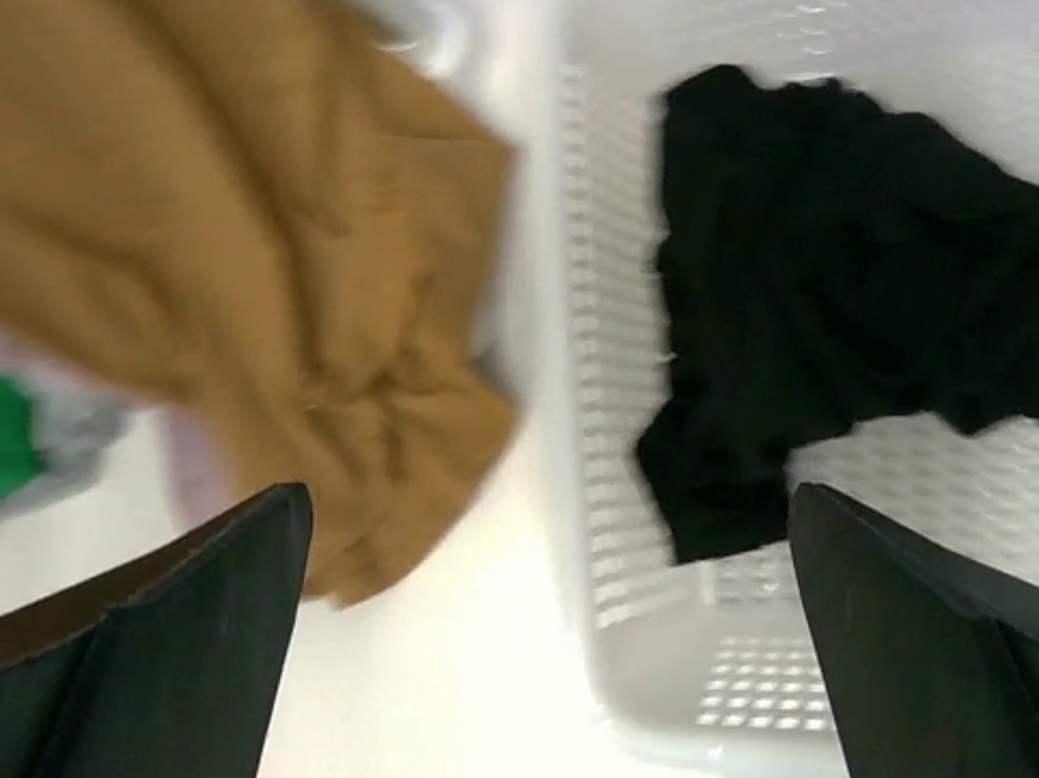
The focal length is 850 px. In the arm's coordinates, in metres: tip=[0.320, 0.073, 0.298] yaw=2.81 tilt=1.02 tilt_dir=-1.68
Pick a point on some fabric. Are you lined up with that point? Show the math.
Fabric: at (859, 272)
Where the gripper would land if lowered vertically: (741, 486)
Gap right in the picture ≈ 0.054 m
Gap up in the picture ≈ 0.079 m
Picture right, in the arm's axes = (cos(yaw), sin(yaw)) = (cos(2.81), sin(2.81)) = (-0.946, 0.326)
Picture up, in the arm's axes = (-sin(yaw), cos(yaw)) = (-0.326, -0.946)
Move = gap right · picture right + gap up · picture up = 0.054 · (-0.946, 0.326) + 0.079 · (-0.326, -0.946) = (-0.077, -0.057) m
New position = tip + move = (0.320, 0.073) + (-0.077, -0.057) = (0.243, 0.016) m
Distance to move = √((-0.077)² + (-0.057)²) = 0.096 m
Lined up (within 0.02 m)? 0.096 ≥ 0.02, so no
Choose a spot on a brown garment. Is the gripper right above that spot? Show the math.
Brown garment: at (145, 151)
Where the gripper would land if lowered vertically: (741, 486)
Gap right in the picture ≈ -0.281 m
Gap up in the picture ≈ 0.170 m
Picture right, in the arm's axes = (cos(yaw), sin(yaw)) = (cos(2.81), sin(2.81)) = (-0.946, 0.326)
Picture up, in the arm's axes = (-sin(yaw), cos(yaw)) = (-0.326, -0.946)
Move = gap right · picture right + gap up · picture up = -0.281 · (-0.946, 0.326) + 0.170 · (-0.326, -0.946) = (0.210, -0.252) m
New position = tip + move = (0.320, 0.073) + (0.210, -0.252) = (0.530, -0.179) m
Distance to move = √(0.210² + (-0.252)²) = 0.328 m
Lined up (within 0.02 m)? 0.328 ≥ 0.02, so no
